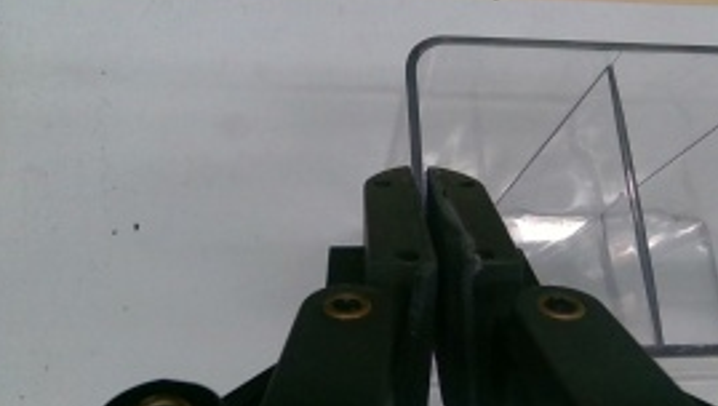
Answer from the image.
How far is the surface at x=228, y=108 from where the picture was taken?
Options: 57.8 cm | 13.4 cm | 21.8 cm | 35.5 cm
21.8 cm

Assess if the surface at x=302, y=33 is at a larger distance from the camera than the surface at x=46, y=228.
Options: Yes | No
Yes

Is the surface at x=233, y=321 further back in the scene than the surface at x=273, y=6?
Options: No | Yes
No

